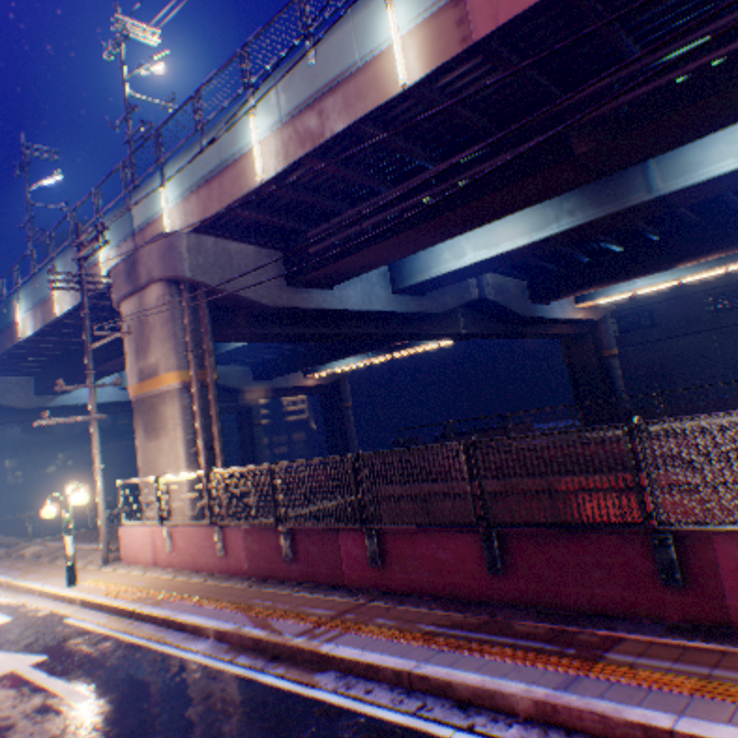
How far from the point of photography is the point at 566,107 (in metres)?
12.9

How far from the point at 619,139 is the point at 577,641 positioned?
33.5 ft

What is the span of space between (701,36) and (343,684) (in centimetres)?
1246

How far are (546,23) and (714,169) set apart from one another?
25.9 feet

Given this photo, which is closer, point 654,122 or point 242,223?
point 654,122

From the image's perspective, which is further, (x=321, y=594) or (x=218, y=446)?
(x=218, y=446)

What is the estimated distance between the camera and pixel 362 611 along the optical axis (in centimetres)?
920

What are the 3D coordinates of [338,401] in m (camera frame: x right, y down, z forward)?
(-3.03, 2.89, 58.03)

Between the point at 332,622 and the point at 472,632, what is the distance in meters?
2.21

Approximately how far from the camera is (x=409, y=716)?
6.27 meters

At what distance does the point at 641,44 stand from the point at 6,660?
53.5ft

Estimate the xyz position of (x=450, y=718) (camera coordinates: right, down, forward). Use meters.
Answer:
(0.78, 3.35, 6.08)

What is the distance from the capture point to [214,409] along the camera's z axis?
59.0ft

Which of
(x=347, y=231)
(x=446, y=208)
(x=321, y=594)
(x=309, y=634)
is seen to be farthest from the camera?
(x=347, y=231)

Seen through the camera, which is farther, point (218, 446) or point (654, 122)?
point (218, 446)

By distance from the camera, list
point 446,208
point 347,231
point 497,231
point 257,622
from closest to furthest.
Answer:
point 257,622, point 446,208, point 347,231, point 497,231

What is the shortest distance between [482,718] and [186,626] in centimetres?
600

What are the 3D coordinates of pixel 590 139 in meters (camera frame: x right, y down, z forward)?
(4.86, -5.08, 12.84)

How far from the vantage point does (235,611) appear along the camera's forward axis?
1030cm

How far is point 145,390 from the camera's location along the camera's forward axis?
61.6 ft

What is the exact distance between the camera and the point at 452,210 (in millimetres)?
15499

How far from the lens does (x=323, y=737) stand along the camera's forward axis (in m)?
6.13

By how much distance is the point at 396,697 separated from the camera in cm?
669
